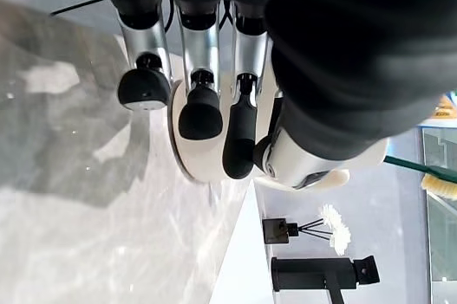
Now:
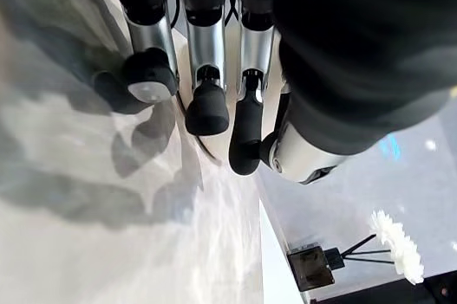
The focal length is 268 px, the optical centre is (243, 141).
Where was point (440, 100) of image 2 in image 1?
on the gripper
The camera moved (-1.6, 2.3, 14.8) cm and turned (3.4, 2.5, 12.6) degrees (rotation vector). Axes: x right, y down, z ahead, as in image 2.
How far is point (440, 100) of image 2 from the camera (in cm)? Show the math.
Same point in image 1: it moves with the camera, so can't triangulate
Depth by eye ≈ 5.6 cm
